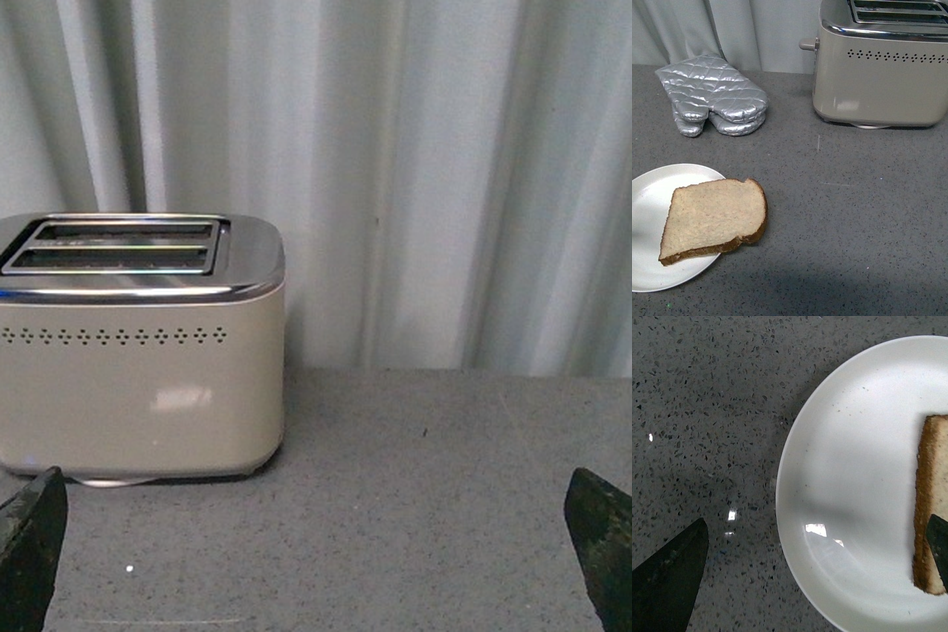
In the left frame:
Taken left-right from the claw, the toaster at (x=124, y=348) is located 9.9 centimeters to the left.
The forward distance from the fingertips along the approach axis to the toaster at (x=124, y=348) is 28.8 centimeters.
